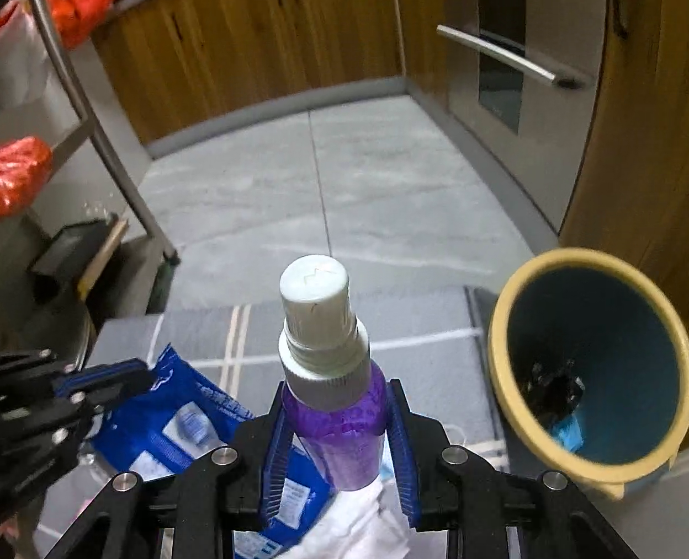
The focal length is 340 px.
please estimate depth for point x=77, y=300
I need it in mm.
483 mm
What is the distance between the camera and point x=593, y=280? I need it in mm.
330 mm
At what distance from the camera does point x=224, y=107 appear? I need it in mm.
1266 mm
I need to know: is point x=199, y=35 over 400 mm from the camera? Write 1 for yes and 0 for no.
1
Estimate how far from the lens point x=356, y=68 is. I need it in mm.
1227 mm
